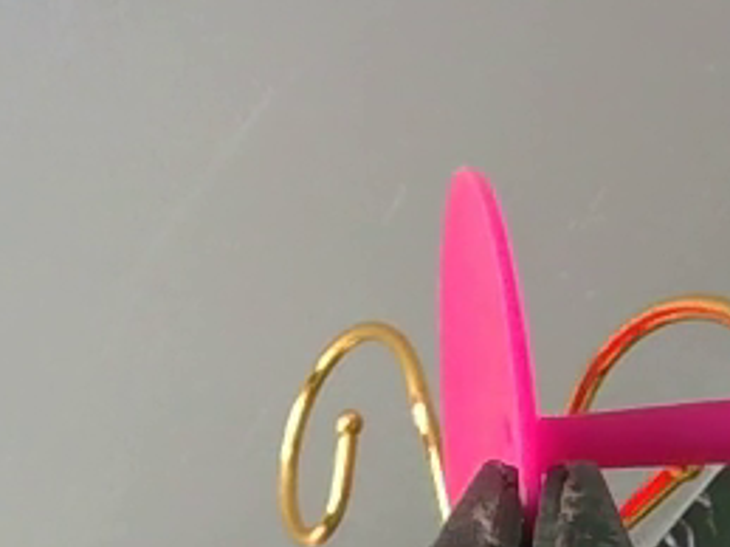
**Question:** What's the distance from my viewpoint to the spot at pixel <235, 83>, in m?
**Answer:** 0.455

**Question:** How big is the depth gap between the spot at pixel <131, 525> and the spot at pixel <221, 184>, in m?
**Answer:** 0.092

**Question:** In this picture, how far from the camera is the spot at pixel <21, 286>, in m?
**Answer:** 0.487

